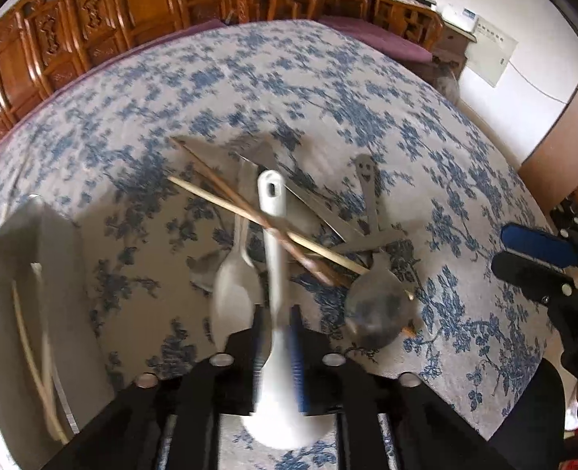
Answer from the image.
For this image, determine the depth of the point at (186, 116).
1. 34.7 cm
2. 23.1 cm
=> 2
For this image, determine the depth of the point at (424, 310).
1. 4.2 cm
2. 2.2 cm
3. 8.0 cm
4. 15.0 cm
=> 4
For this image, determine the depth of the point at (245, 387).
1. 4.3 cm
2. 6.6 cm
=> 2
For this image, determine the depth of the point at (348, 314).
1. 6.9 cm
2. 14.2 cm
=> 2
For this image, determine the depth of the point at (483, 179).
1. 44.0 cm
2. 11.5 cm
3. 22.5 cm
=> 3
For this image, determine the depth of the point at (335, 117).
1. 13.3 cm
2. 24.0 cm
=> 2
